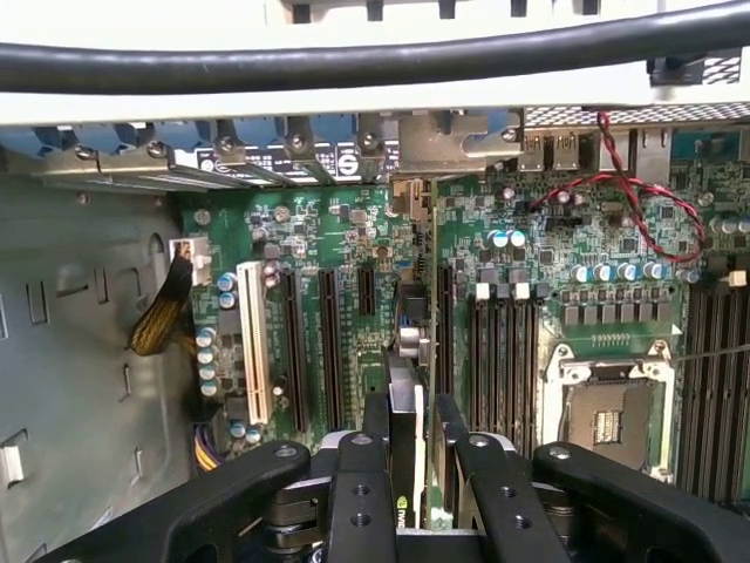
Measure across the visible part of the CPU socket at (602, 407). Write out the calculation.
Physical size ~ 7.8 cm
Edges: (541, 405), (671, 410)
Size in the image = sqrt((671 - 541)**2 + (410 - 405)**2) = 130 px
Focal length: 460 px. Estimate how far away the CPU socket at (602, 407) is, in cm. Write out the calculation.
Depth = focal length * physical size / size in the image = 460 * 7.8 / 130 = 27.6 cm
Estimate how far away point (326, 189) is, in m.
0.243
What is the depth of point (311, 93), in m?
0.089
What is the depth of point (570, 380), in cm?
25.4
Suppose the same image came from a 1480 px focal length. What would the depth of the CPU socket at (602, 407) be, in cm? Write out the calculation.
Depth = focal length * physical size / size in the image = 1480 * 7.8 / 130 = 88.8 cm
